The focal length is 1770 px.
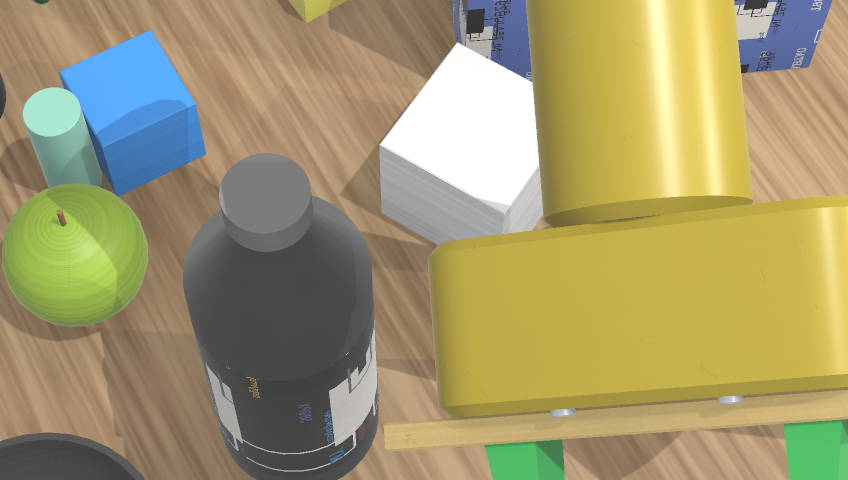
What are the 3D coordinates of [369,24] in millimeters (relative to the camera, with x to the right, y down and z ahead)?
(-26, -102, 841)

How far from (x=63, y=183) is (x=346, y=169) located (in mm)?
126

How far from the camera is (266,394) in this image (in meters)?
0.64

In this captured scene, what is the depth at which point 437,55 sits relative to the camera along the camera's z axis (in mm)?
833

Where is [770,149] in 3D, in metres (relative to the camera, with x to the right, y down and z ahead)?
(0.158, -0.041, 0.810)

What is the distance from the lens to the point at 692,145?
34.6cm

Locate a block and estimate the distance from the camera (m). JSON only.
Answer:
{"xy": [464, 154], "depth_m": 0.737}

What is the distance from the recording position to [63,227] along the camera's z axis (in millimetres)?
726

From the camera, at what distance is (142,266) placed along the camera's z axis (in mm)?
745

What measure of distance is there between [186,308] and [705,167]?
456 millimetres

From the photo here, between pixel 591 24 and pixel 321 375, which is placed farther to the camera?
pixel 321 375

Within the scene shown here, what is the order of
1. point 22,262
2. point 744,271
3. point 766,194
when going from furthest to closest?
point 766,194
point 22,262
point 744,271

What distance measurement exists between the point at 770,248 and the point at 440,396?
0.07 m

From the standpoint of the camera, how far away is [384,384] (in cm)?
75.5

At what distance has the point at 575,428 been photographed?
0.36 meters

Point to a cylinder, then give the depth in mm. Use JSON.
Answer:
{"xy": [61, 138], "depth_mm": 747}

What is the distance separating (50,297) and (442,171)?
0.17 metres

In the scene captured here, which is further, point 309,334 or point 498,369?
point 309,334

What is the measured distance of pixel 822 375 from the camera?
1.081ft
